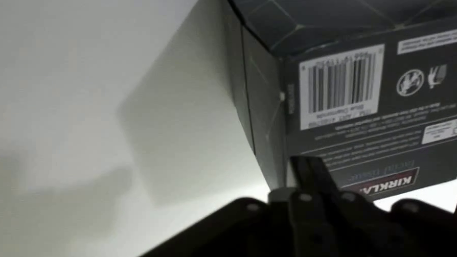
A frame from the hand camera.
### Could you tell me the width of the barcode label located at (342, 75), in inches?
~1.6 in

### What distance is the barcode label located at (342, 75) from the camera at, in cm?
~17.6 cm

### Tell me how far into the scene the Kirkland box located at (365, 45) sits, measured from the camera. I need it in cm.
~17.0 cm

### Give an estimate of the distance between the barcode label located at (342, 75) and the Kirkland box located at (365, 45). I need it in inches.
~0.7 in

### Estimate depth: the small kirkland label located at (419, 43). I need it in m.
~0.174 m

